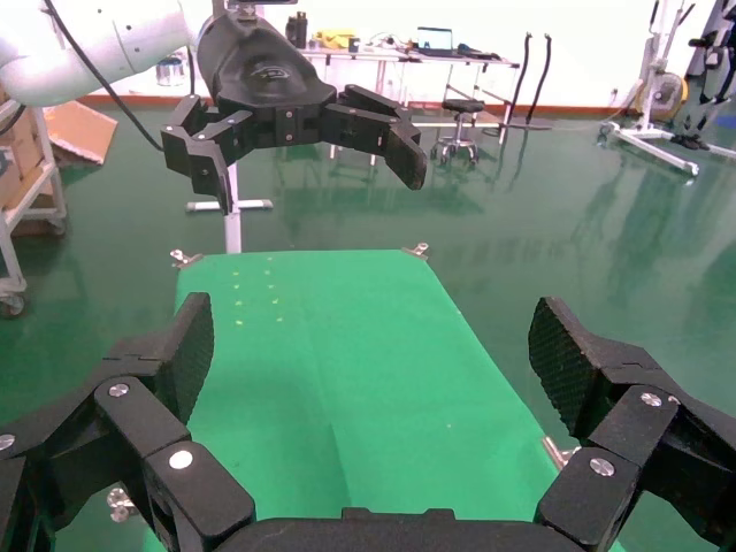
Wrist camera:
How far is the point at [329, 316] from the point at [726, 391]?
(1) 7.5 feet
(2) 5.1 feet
(1) 7.5 feet
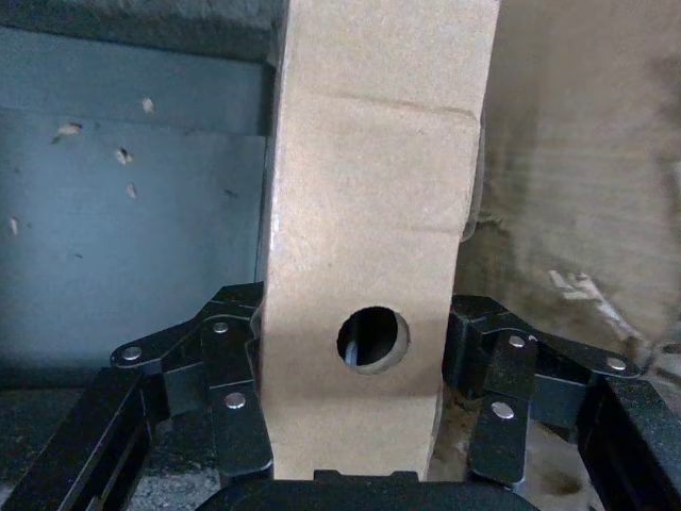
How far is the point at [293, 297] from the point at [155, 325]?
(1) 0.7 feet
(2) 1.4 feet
(1) 0.7 feet
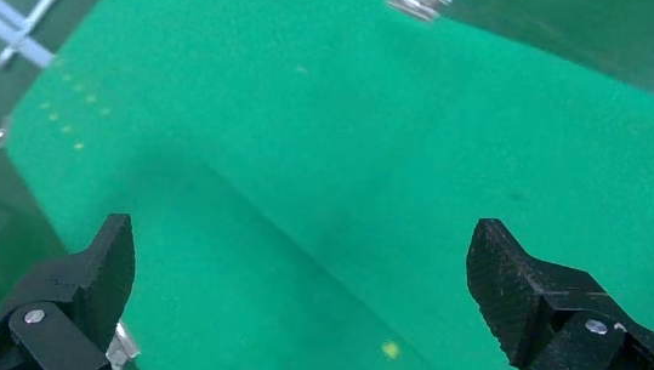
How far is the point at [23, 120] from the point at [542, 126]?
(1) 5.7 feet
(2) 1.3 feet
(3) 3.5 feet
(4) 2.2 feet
(3) 3.5 feet
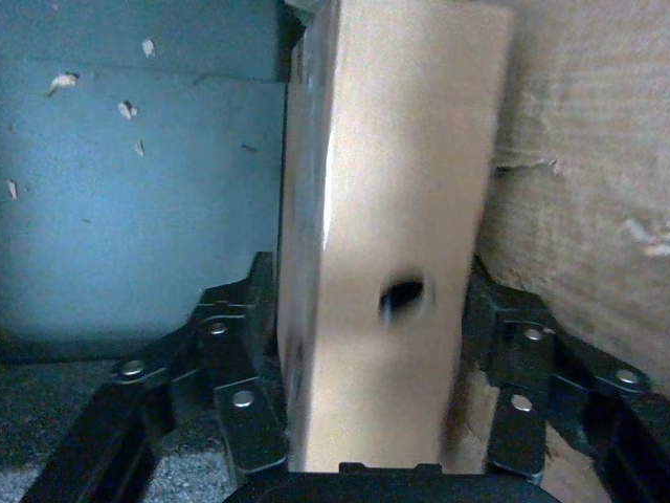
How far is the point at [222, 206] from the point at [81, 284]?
0.3 feet.
